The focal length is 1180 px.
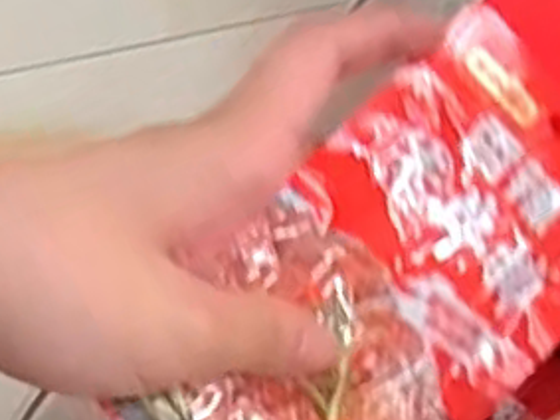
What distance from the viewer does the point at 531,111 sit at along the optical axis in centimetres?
31.2

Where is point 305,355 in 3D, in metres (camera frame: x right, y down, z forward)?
(0.006, 0.035, 0.280)

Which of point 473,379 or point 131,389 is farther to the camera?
point 473,379

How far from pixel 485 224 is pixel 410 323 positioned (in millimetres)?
33

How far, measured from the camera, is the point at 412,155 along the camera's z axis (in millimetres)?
303

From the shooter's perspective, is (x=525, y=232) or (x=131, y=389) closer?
(x=131, y=389)

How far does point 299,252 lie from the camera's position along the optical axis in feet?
0.966

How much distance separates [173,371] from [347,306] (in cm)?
6.1

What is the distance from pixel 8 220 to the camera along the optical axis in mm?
232

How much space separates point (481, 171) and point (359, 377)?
0.062m

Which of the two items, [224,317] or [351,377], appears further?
[351,377]

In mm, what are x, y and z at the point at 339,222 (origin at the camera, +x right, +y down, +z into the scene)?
(15, 3, 299)

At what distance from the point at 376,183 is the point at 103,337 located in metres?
0.095

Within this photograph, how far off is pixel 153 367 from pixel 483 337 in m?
0.096

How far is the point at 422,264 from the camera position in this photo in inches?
11.68

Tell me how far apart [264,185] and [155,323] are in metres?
0.041

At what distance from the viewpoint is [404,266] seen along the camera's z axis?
0.296 m

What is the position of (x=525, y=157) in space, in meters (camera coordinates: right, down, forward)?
(0.065, -0.014, 0.310)

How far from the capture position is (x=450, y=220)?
30.2 centimetres

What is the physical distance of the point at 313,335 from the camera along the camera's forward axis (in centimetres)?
28.0

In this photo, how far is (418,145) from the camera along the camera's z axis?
0.993 feet
